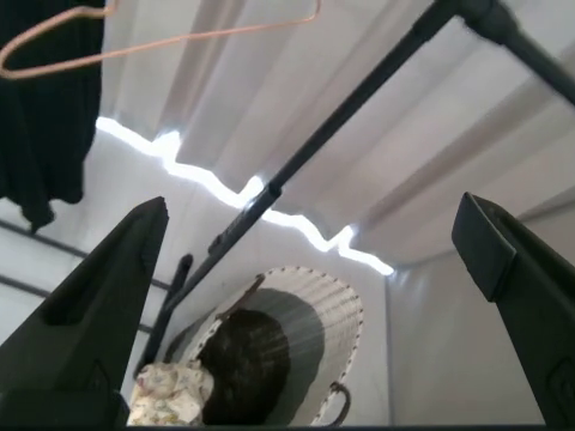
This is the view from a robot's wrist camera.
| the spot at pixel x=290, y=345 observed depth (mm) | 1152 |
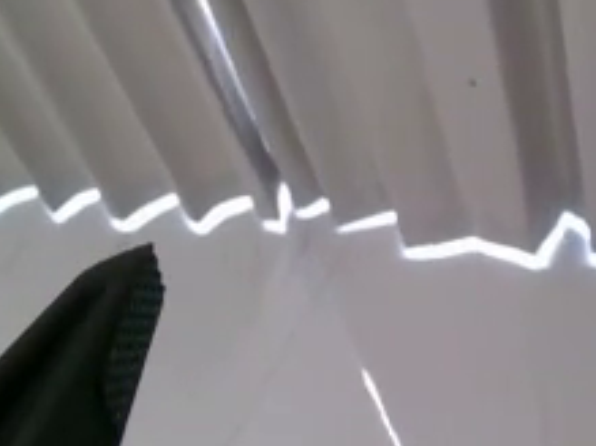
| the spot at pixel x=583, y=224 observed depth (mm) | 1405 |
